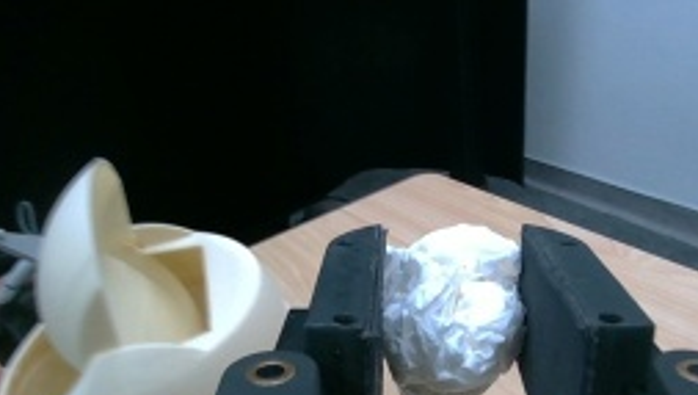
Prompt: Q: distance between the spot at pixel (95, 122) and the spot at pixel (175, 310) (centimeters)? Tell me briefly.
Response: It comes to 118.8 cm.

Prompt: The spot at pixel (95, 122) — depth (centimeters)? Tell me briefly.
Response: Roughly 135.6 cm.

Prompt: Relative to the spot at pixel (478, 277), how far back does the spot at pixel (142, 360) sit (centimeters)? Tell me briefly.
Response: 12.4 cm.

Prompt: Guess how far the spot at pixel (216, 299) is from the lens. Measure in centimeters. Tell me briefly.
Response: It's about 26.5 cm away.

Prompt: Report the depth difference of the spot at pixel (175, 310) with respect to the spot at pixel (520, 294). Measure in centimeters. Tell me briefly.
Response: Around 17.9 cm deeper.

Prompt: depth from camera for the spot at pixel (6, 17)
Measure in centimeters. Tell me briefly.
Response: About 120.8 cm.

